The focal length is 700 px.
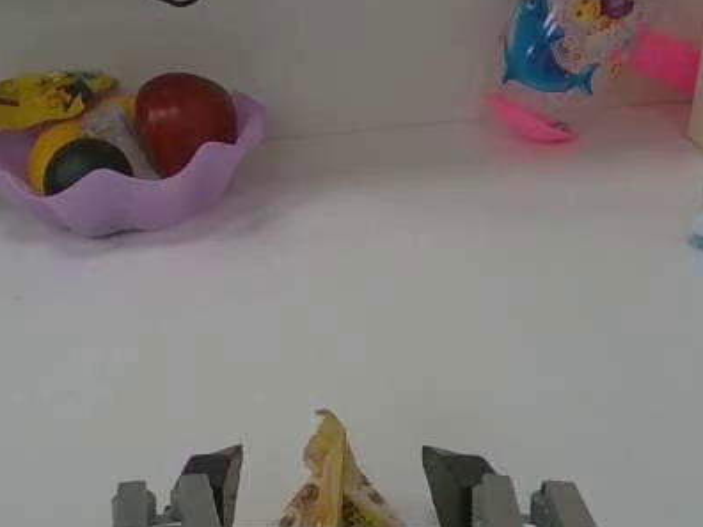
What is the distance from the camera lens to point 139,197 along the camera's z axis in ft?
1.45

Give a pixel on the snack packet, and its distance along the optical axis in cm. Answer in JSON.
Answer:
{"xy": [334, 485], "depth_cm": 20.4}

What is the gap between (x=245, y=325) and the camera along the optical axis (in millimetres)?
369

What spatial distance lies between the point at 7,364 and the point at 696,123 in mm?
511

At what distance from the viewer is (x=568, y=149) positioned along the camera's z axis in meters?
0.56

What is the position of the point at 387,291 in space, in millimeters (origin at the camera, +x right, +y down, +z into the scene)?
(20, 16, 394)

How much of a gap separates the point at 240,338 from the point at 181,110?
0.21m

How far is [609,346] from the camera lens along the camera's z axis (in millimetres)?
338

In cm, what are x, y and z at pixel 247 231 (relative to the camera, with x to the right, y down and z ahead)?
(-7.1, -2.2, 47.1)

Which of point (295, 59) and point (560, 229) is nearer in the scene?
point (560, 229)

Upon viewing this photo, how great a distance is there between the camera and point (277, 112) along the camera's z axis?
0.63m

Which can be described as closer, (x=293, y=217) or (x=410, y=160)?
(x=293, y=217)

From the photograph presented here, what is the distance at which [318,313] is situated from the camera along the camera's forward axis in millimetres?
377

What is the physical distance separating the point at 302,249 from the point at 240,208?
84 millimetres

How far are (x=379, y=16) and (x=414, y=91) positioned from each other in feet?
0.23

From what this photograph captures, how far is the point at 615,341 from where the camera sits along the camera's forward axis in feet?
1.12

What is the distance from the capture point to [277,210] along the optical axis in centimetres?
49.7

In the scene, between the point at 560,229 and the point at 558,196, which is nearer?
the point at 560,229
